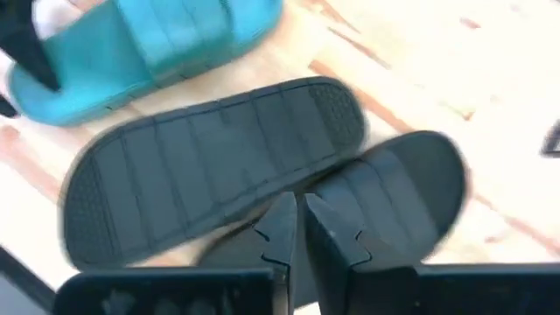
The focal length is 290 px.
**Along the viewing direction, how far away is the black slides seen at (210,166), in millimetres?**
211 mm

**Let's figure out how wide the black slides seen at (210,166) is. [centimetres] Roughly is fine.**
9 cm

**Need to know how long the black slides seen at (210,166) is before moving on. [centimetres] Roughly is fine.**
24 cm

